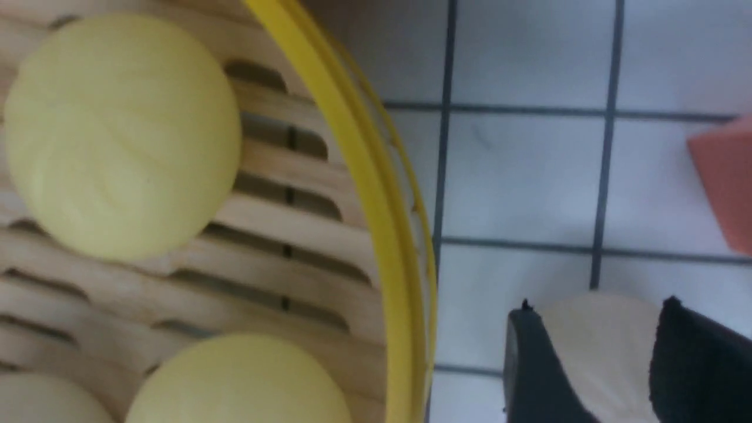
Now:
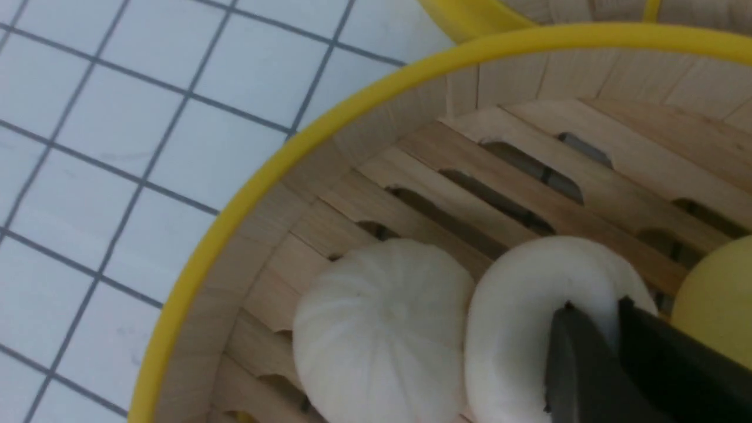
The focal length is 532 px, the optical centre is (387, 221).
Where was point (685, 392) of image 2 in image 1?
on the gripper
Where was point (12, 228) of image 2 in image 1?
out of view
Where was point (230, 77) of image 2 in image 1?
out of view
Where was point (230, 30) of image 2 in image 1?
out of view
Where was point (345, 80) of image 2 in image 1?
out of view
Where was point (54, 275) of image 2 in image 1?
out of view
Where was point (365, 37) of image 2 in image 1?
out of view
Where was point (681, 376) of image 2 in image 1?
on the gripper
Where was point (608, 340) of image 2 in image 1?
on the gripper
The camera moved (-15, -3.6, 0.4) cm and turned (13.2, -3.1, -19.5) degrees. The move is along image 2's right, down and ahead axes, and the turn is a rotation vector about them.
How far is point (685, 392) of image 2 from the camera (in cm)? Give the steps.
Same point in image 1: it moves with the camera, so can't triangulate
Depth ≈ 8.4 cm
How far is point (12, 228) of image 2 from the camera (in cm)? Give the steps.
Same point in image 1: out of view, so can't triangulate
Depth ≈ 27.4 cm
